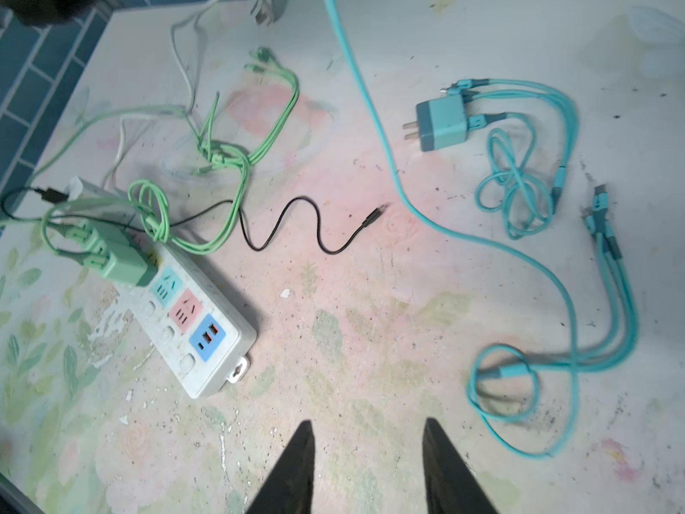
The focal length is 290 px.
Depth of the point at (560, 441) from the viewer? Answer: 20.3 cm.
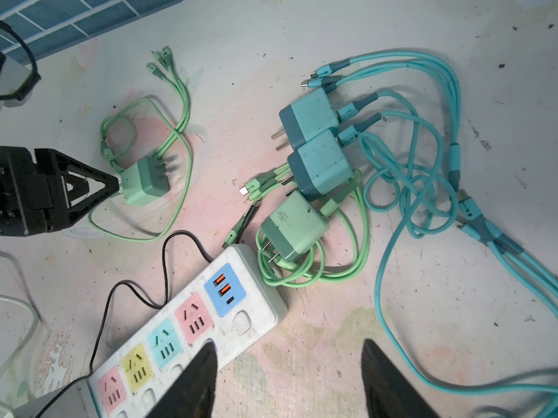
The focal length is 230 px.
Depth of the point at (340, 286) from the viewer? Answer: 20.7 cm.
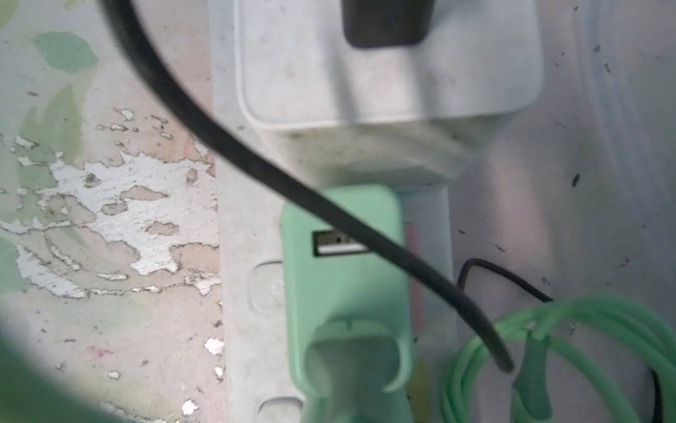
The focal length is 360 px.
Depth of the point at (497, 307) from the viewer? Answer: 14.4 cm.
